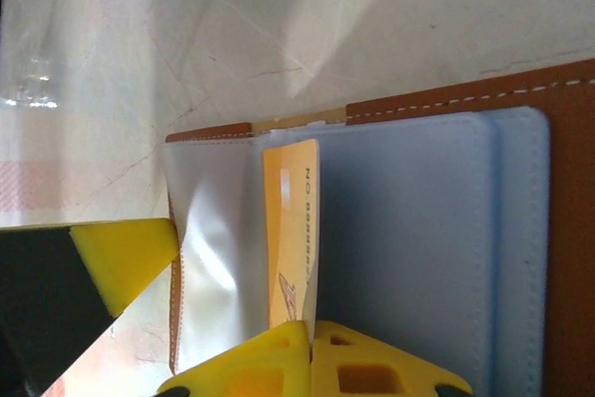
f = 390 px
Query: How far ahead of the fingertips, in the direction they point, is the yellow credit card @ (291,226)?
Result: 18 millimetres
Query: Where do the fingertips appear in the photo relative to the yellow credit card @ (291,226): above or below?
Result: below
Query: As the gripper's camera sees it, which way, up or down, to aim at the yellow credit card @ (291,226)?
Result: up
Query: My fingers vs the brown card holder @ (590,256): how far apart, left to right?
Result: 48 millimetres right
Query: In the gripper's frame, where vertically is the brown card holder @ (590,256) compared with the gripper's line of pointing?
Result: 33 millimetres up
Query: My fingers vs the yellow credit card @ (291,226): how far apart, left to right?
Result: 5 millimetres left
